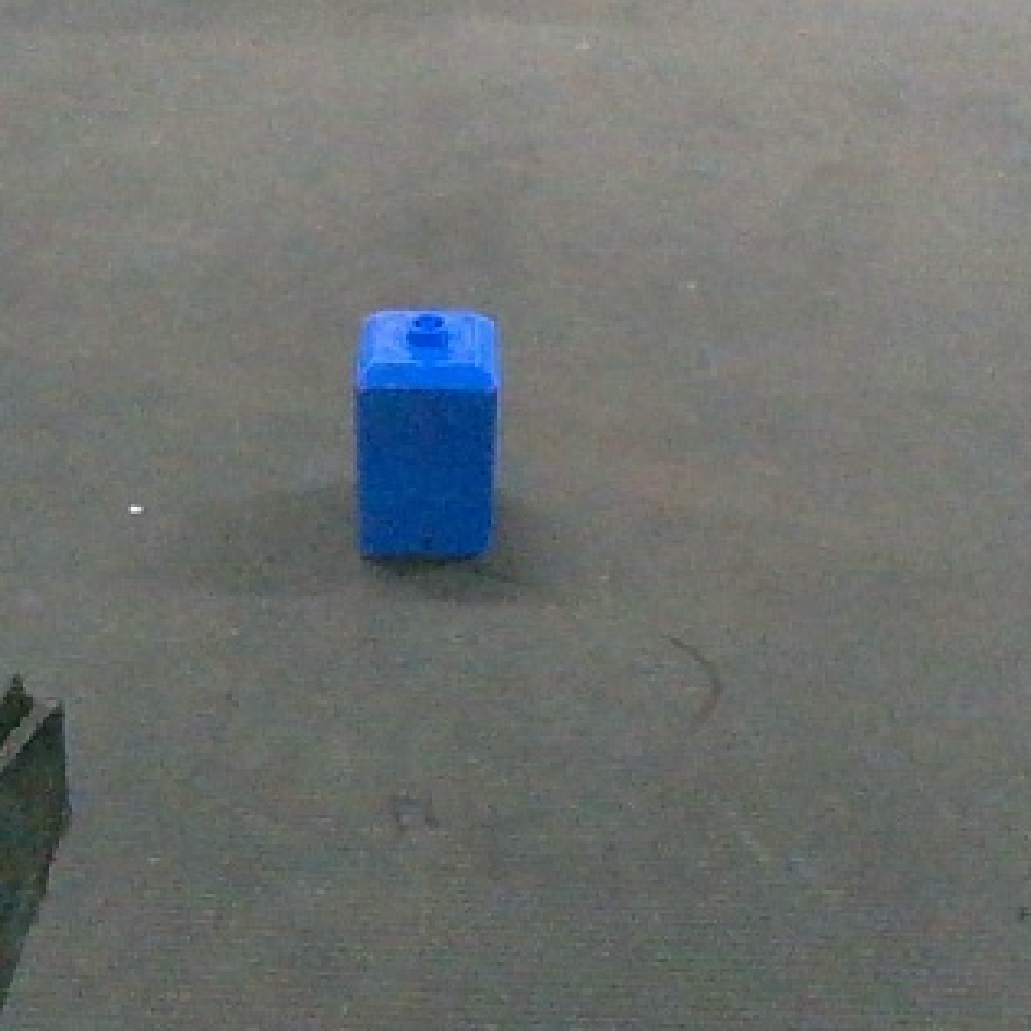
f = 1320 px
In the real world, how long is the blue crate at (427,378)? About 0.083m.
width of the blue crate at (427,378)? About 0.044m.
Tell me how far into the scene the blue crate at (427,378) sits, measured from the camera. About 0.417m.
